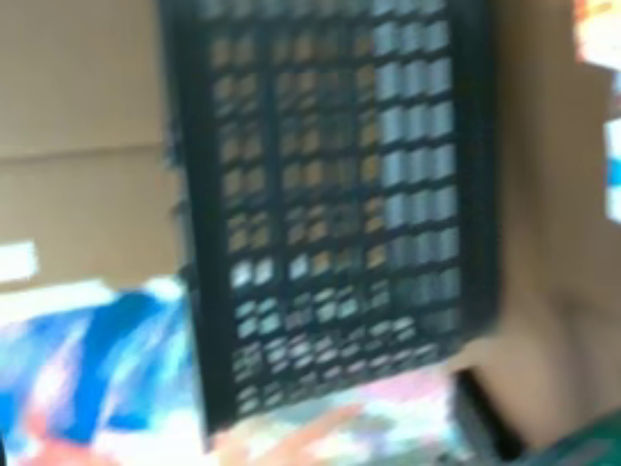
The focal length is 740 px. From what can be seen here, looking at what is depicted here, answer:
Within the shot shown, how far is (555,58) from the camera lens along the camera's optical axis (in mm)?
509

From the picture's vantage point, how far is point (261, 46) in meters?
0.560

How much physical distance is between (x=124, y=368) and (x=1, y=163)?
36.9cm

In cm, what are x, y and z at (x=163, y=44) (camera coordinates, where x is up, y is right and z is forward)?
(13.6, -10.5, 52.8)

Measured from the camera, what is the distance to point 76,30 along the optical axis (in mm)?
889

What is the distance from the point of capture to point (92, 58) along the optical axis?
90.9 cm

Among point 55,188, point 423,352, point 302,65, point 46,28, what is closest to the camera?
point 302,65

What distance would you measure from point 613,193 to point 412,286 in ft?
0.724

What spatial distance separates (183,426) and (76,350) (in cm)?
22.3

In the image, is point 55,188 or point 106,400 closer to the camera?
point 55,188

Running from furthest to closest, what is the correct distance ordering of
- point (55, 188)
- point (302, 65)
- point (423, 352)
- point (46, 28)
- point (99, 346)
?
1. point (99, 346)
2. point (55, 188)
3. point (46, 28)
4. point (423, 352)
5. point (302, 65)

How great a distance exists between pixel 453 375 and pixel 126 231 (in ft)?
1.635

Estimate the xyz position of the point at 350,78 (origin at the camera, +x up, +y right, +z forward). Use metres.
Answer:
(0.124, 0.033, 0.589)

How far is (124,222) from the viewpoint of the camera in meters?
1.023

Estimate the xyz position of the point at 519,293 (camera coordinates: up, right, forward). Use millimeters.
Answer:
(-51, 178, 628)

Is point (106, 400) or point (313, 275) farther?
point (106, 400)

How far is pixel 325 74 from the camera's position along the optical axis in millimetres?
581

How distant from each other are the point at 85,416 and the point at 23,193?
1.278 ft

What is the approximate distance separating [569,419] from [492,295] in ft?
0.433

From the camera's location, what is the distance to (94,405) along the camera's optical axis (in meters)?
1.164

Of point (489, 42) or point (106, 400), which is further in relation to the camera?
point (106, 400)

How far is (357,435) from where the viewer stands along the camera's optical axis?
1.303 m

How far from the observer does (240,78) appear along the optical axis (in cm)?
55.8
